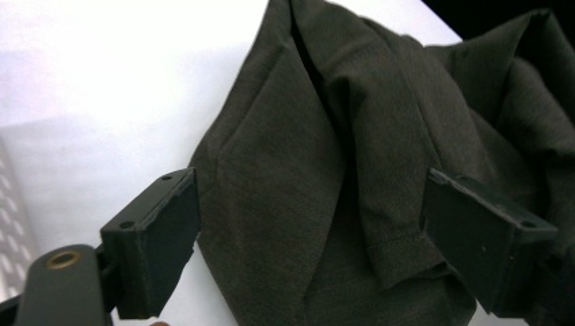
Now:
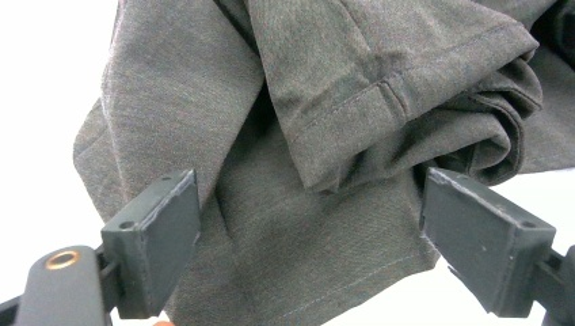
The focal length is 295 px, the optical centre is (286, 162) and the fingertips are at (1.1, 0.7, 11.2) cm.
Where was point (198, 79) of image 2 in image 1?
[303, 168]
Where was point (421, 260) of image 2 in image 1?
out of view
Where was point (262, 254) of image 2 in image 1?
[326, 317]
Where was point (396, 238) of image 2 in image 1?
[430, 321]
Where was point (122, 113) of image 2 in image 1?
[250, 197]
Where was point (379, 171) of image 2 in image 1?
[430, 272]
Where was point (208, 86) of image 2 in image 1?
[309, 174]
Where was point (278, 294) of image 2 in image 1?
out of view
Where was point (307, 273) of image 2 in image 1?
out of view
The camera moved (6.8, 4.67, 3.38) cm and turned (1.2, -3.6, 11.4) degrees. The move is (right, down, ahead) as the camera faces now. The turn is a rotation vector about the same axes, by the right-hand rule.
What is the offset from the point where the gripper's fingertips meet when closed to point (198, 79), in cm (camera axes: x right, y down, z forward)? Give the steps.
Same point in image 1: (303, 168)
Lens distortion: small
With the camera's turn undone = (303, 168) rotated by (-1.2, 3.6, -11.4) degrees = (323, 169)
Disparity in x = 323 − 198 = 125 px
Pixels from centre = 323 − 286 = 37 px
Depth = (focal length × move right − pixels from centre × move ahead) ÷ disparity = (295 × 6.8 − 37 × 3.38) ÷ 125 = (2006 − 125.06) ÷ 125 = 1880.94 ÷ 125 = 15.0 cm
Right of the camera = (x − centre x) × depth ÷ focal length = (198 − 286) × 15.0 ÷ 295 = -4.5 cm
Down from the camera = (y − centre y) × depth ÷ focal length = (79 − 162) × 15.0 ÷ 295 = -4.2 cm
From the fingertips = (right, down, depth) − fingertips = (-4.5, -4.2, 15.0) − (1.1, 0.7, 11.2) = (-5.6, -4.9, 3.8) cm
Is that point where the fingertips would close? no
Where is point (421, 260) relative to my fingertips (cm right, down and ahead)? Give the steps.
Same point in image 1: out of view, so can't triangulate
Depth ≈ 14.8 cm
Right of the camera = (x − centre x) × depth ÷ focal length = (421 − 286) × 14.8 ÷ 295 = 6.8 cm
Down from the camera = (y − centre y) × depth ÷ focal length = (260 − 162) × 14.8 ÷ 295 = 4.9 cm
From the fingertips = (right, down, depth) − fingertips = (6.8, 4.9, 14.8) − (1.1, 0.7, 11.2) = (5.7, 4.2, 3.6) cm
Is that point where the fingertips would close? no
